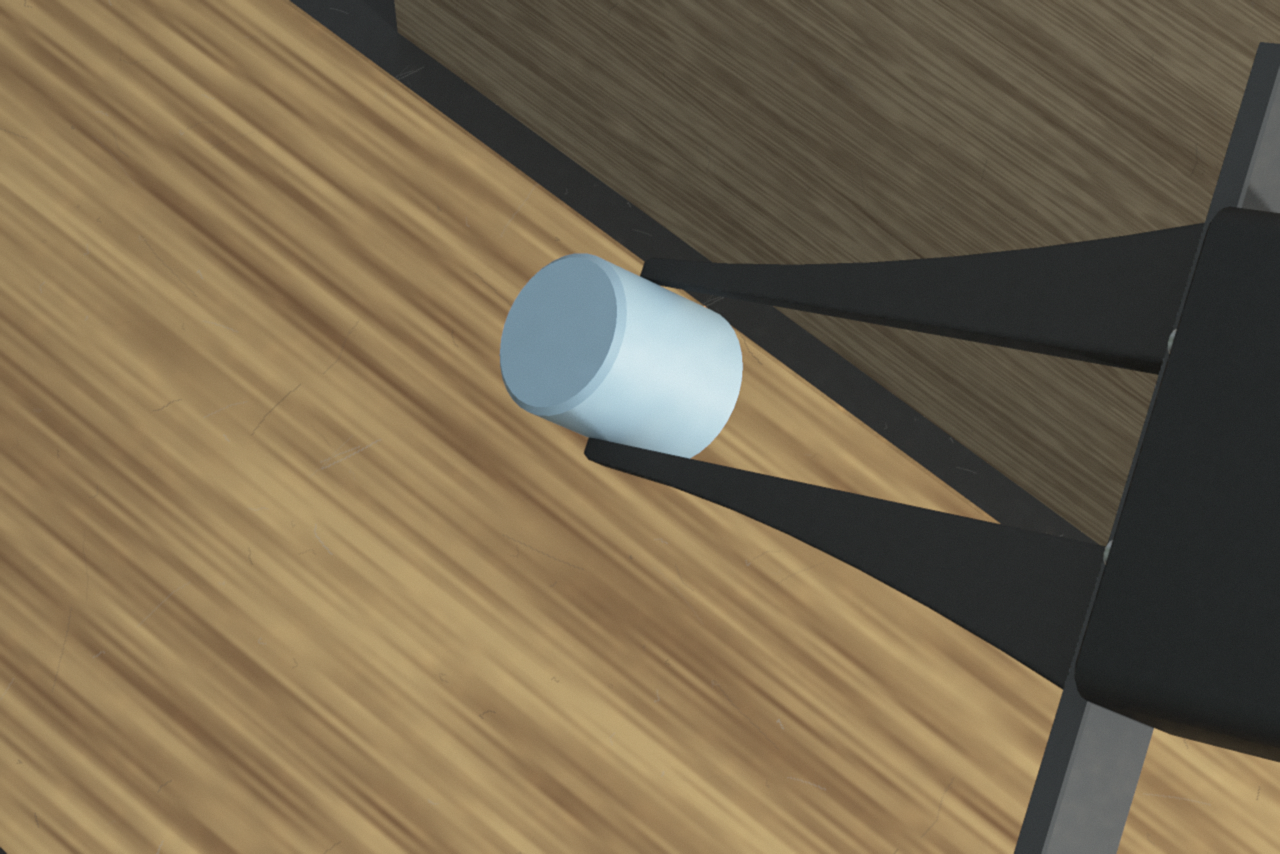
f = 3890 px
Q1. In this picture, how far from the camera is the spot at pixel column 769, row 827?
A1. 87 centimetres

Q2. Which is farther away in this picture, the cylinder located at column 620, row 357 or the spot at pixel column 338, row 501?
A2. the spot at pixel column 338, row 501

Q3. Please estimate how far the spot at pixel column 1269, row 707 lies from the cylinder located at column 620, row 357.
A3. 15 centimetres

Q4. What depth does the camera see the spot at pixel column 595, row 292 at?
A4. 68 centimetres

